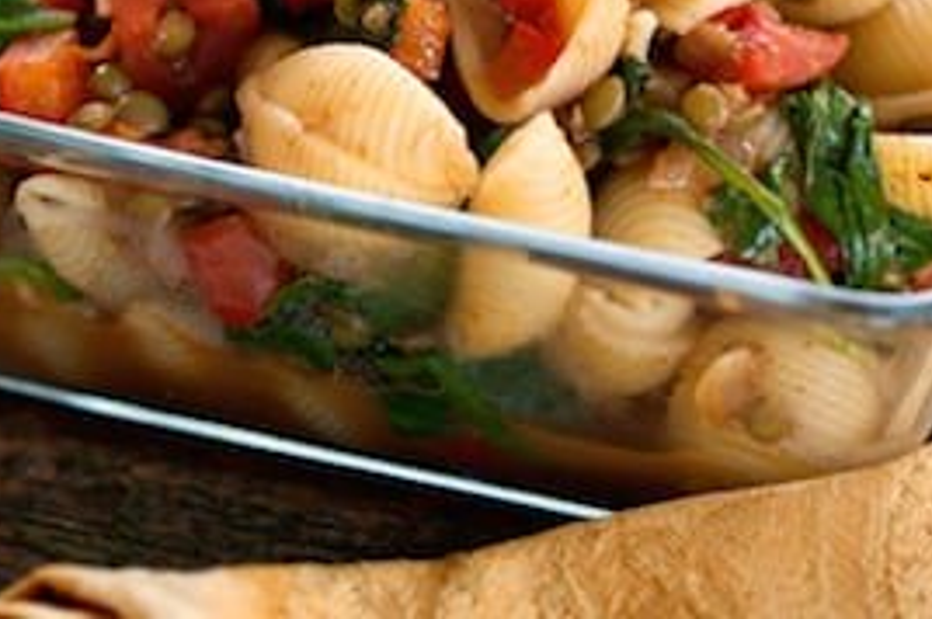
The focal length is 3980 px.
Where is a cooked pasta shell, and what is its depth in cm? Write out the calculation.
Location: (352, 151)
Opposite edges: (283, 57), (419, 255)
Apparent size = sqrt((419 - 283)**2 + (255 - 57)**2) = 240 px
Actual size ~ 2.6 cm
Depth = focal length * actual size / apparent size = 3980 * 2.6 / 240 = 43.1 cm
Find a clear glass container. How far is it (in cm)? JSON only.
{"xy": [391, 401], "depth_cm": 44.4}
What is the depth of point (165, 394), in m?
0.459
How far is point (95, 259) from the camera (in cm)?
44.1
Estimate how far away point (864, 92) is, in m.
0.459
